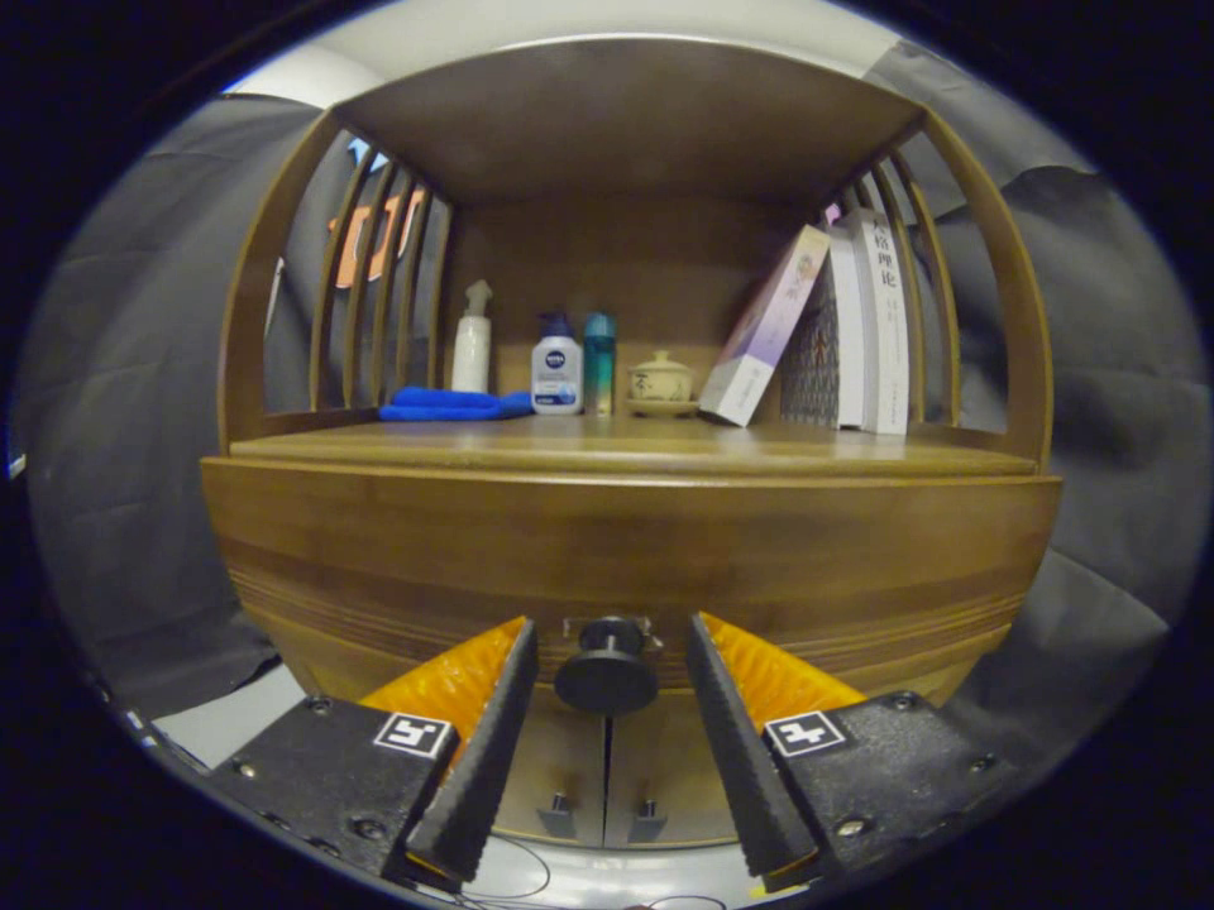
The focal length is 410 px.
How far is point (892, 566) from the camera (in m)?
0.154
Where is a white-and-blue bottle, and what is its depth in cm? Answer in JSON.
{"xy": [557, 365], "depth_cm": 45.8}
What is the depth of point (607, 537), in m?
0.160
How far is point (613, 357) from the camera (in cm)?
48.4
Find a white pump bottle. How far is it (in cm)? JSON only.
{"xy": [471, 341], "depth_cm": 45.5}
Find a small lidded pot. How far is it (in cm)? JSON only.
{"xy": [660, 377], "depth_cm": 41.8}
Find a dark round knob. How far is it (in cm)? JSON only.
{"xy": [608, 670], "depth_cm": 11.7}
